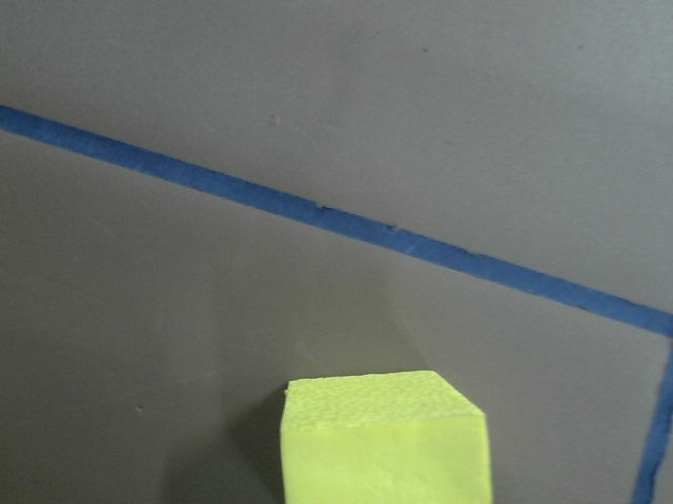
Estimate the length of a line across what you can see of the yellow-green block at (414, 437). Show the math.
True span ≈ 5.9 cm
Opposite edges: (281, 437), (487, 437)
Span in pixels = 487 - 281 = 206 px
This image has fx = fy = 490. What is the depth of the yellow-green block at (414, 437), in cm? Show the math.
Distance from the camera = focal length * true span / span in pixels = 490 * 5.9 / 206 = 14.0 cm
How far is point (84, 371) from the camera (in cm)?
19.5
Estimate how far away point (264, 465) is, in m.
0.197
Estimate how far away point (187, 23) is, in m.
0.201
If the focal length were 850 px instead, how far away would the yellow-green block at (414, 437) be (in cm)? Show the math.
Distance from the camera = focal length * true span / span in pixels = 850 * 5.9 / 206 = 24.3 cm
